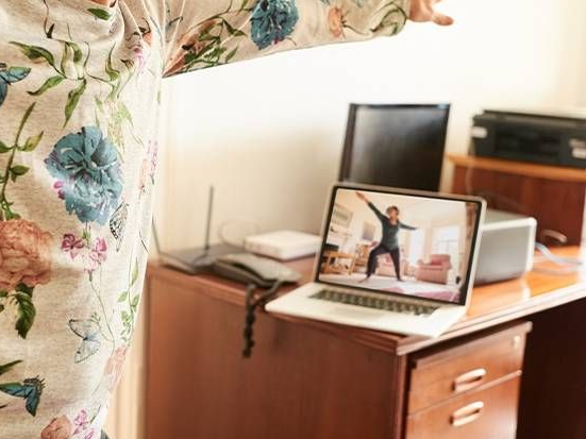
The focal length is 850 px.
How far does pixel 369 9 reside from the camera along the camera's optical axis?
1.43 meters

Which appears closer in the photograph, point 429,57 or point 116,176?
point 116,176

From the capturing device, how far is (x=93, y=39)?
3.03 feet

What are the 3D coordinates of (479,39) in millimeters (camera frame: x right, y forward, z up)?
(688, 3164, 670)

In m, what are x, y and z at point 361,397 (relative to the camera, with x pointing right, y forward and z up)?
(0.14, 1.85, -0.38)

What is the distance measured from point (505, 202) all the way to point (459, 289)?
95 cm

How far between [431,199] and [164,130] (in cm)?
70

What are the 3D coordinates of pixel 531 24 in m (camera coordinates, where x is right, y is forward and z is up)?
(0.95, 3.43, 0.78)

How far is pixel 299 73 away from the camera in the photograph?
8.21 ft

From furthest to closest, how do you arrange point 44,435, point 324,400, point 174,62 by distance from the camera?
point 324,400 → point 174,62 → point 44,435

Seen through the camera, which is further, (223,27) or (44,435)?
(223,27)

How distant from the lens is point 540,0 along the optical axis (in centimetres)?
345

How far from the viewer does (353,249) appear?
2040 millimetres

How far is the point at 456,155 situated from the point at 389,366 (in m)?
1.38

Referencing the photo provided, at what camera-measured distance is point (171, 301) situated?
217 centimetres

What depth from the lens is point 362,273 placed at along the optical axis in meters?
2.02

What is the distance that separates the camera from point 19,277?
853 mm

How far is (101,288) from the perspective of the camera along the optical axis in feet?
3.08

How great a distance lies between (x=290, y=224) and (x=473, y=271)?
0.73 meters

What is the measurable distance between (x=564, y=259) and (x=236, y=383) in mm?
1093

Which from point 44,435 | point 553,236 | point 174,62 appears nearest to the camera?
point 44,435

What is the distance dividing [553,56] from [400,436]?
7.51ft
